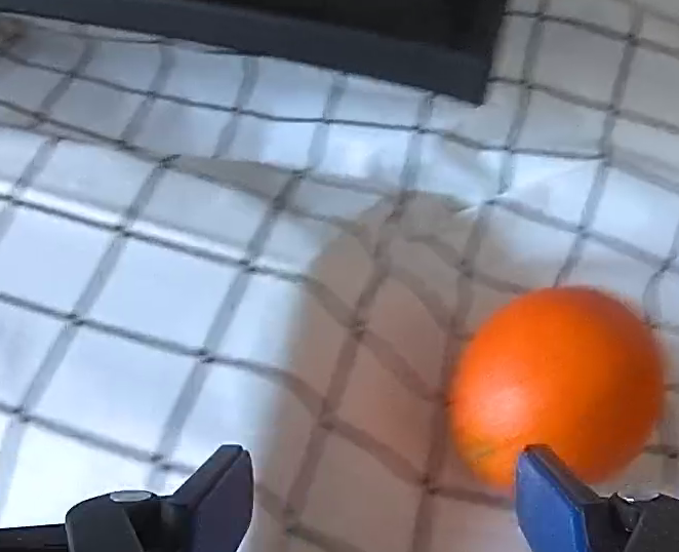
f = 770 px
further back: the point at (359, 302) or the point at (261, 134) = The point at (261, 134).
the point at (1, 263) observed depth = 25.7 cm.
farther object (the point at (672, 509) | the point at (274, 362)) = The point at (274, 362).
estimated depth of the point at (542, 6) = 35.4 cm.
